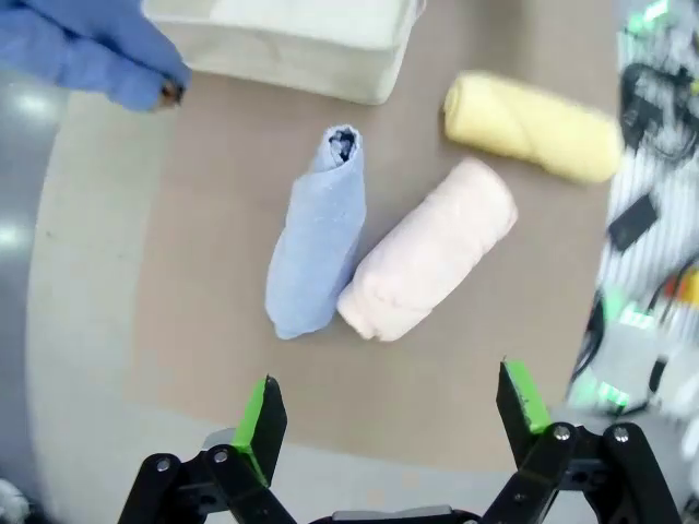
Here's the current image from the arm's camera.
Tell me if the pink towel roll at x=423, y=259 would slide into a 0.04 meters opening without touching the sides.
no
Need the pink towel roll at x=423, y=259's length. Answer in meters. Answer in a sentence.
The real-world length of the pink towel roll at x=423, y=259 comes to approximately 0.219 meters.
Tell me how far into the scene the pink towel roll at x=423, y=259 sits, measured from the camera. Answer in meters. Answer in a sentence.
Relative to the camera, the pink towel roll at x=423, y=259 sits at a depth of 0.392 meters.
